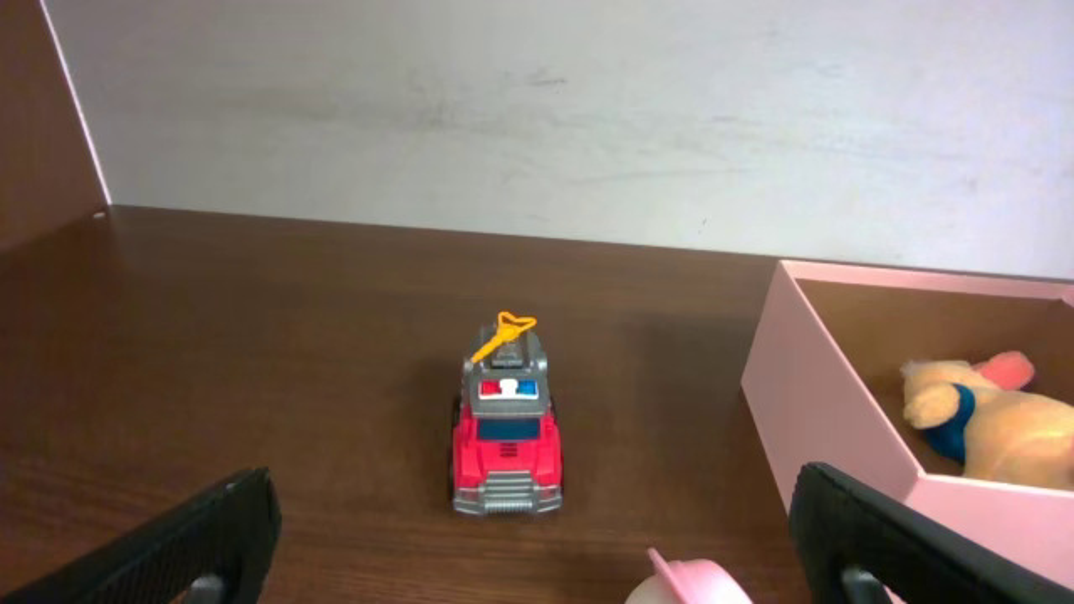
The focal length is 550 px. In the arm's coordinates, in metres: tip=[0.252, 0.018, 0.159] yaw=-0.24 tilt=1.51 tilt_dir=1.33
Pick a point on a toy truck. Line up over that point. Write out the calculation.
Toy truck: at (505, 472)
Spot straight below the gripper: below the picture
Error right in the picture ≈ -0.009 m
Error up in the picture ≈ 0.133 m
Picture right, in the arm's axes = (cos(yaw), sin(yaw)) = (cos(-0.24), sin(-0.24)) = (0.971, -0.238)
Picture up, in the arm's axes = (-sin(yaw), cos(yaw)) = (0.238, 0.971)
Move = error right × picture right + error up × picture up = -0.009 × (0.971, -0.238) + 0.133 × (0.238, 0.971) = (0.023, 0.131) m
Goal = tip + move = (0.252, 0.018) + (0.023, 0.131) = (0.275, 0.149) m
Distance to move = √(0.023² + 0.131²) = 0.133 m
Lined up before moving (within 0.02 m)? 0.133 ≥ 0.02, so no
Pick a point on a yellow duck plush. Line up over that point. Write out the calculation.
Yellow duck plush: at (1001, 428)
Spot straight below the gripper: below the picture
Error right in the picture ≈ 0.267 m
Error up in the picture ≈ 0.164 m
Picture right, in the arm's axes = (cos(yaw), sin(yaw)) = (cos(-0.24), sin(-0.24)) = (0.971, -0.238)
Picture up, in the arm's axes = (-sin(yaw), cos(yaw)) = (0.238, 0.971)
Move = error right × picture right + error up × picture up = 0.267 × (0.971, -0.238) + 0.164 × (0.238, 0.971) = (0.298, 0.096) m
Goal = tip + move = (0.252, 0.018) + (0.298, 0.096) = (0.550, 0.114) m
Distance to move = √(0.298² + 0.096²) = 0.313 m
Lined up before moving (within 0.02 m)? 0.313 ≥ 0.02, so no
